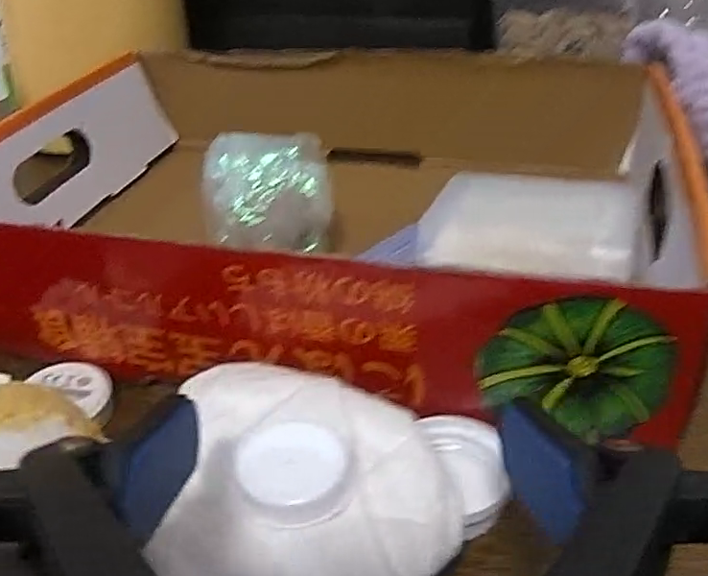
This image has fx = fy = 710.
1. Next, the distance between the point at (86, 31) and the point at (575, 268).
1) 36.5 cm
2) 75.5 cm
1)
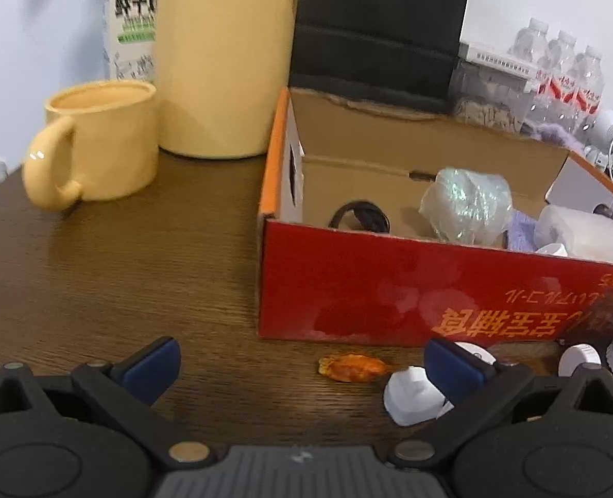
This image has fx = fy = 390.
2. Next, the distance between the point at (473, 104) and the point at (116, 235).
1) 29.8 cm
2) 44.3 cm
2)
